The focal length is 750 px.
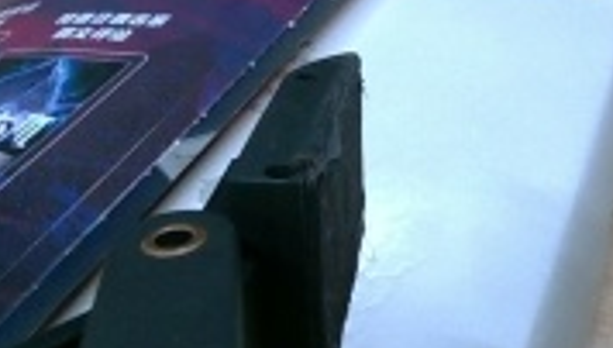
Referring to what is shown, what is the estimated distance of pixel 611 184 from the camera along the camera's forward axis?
155 mm

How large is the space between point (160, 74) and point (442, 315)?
0.268 ft

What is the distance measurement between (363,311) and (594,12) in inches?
4.05

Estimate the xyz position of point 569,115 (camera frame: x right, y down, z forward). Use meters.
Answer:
(0.058, -0.013, 0.159)

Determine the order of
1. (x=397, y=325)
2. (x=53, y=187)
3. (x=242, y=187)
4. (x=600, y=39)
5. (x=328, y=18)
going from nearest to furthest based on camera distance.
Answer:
(x=242, y=187), (x=397, y=325), (x=53, y=187), (x=600, y=39), (x=328, y=18)

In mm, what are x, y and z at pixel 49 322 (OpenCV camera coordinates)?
(-43, 25, 142)

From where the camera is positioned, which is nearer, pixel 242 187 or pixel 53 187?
pixel 242 187

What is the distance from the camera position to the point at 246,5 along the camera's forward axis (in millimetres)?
184

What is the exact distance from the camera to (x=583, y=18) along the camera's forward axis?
0.590 feet

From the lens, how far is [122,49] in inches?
7.16

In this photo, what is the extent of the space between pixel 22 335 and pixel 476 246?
0.257ft

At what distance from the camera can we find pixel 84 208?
0.477ft

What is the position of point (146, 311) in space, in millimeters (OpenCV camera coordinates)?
(-12, 11, 65)

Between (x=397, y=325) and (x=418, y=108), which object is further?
(x=418, y=108)

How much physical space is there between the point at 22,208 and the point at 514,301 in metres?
0.091

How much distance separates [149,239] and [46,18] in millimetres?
147

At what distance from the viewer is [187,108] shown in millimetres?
159

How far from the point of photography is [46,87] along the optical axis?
6.98 inches

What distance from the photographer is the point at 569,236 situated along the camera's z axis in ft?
0.458

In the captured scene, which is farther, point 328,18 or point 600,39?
point 328,18

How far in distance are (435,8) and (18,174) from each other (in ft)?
0.342

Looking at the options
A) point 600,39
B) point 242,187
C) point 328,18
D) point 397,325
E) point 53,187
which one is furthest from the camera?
point 328,18

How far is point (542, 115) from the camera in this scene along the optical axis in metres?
0.160
